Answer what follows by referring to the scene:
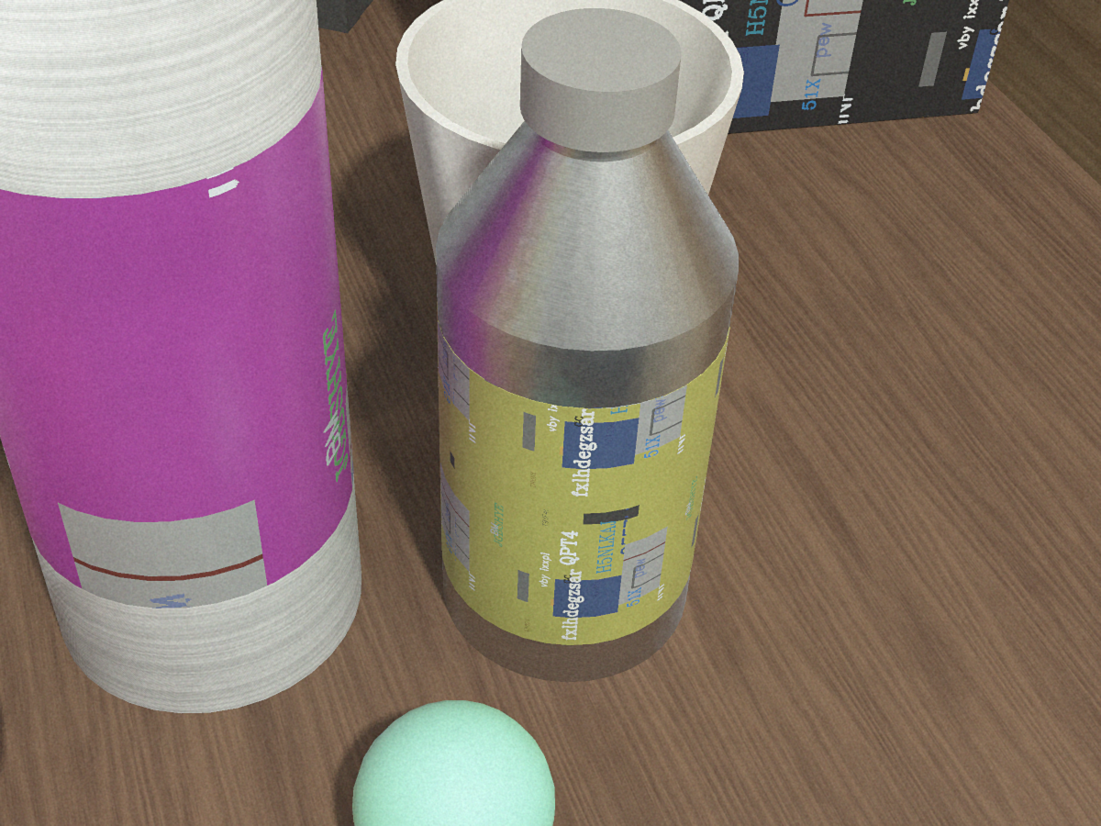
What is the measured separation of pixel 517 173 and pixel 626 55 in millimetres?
31

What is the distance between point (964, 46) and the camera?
53.4cm

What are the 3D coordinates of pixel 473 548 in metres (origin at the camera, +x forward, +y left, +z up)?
(0.346, 0.018, -0.031)

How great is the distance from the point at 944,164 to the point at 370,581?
0.27m

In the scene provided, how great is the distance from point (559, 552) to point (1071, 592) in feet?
0.49

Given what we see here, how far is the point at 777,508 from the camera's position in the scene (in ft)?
1.34

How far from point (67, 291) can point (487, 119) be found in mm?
195

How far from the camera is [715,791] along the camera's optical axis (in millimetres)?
346

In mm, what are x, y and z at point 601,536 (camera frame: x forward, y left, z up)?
(329, -11, -27)

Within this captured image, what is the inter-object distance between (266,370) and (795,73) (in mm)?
296

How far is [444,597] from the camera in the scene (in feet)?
1.26

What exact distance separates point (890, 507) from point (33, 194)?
250mm

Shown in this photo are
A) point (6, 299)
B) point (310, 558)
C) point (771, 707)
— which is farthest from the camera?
point (771, 707)

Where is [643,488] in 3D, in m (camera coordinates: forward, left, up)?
(0.322, -0.020, -0.016)

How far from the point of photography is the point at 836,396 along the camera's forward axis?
44.4 centimetres

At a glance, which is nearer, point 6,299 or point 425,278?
point 6,299

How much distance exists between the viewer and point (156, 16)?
0.23 metres

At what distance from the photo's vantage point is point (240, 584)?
328 mm

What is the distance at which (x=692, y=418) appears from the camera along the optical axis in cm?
31.7

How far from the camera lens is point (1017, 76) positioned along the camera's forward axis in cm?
60.1

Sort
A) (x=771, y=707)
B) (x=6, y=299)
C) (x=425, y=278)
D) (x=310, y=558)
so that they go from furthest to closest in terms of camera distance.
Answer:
(x=425, y=278)
(x=771, y=707)
(x=310, y=558)
(x=6, y=299)

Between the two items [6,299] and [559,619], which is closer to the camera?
[6,299]
